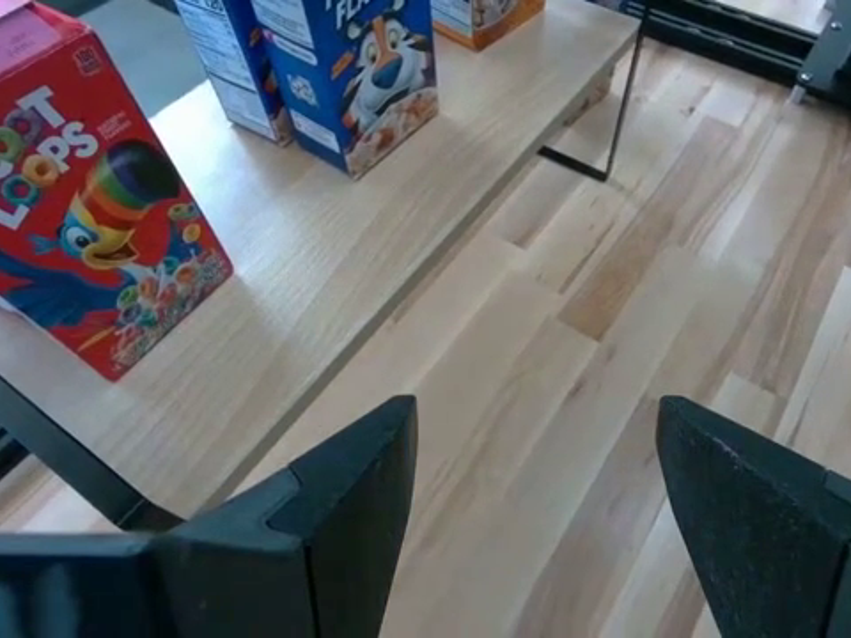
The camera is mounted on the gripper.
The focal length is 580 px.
**Question:** Horizontal alignment with the red box seen at 70,233 requires moving which way, left or right?
1: left
2: right
**Answer:** 1

**Question:** The orange box seen at 472,27: lateral and vertical shift needed to align the TCP?
1: right 0.9 inches; up 4.2 inches
2: left 0.9 inches; up 4.2 inches
3: left 0.9 inches; down 4.2 inches
4: right 0.9 inches; down 4.2 inches
**Answer:** 2

**Question:** Under 4 inches from my fingertips to the blue box seen at 350,45?
1: Yes
2: No
**Answer:** 2

**Question:** How far must the jaws travel forward to reach the level of the orange box seen at 472,27?
1: 5.6 inches
2: 11.7 inches
**Answer:** 2

**Question:** How far do you have to raise or lower the gripper, in its own frame, to point straight at the red box seen at 70,233?
**Answer:** up 0.7 inches

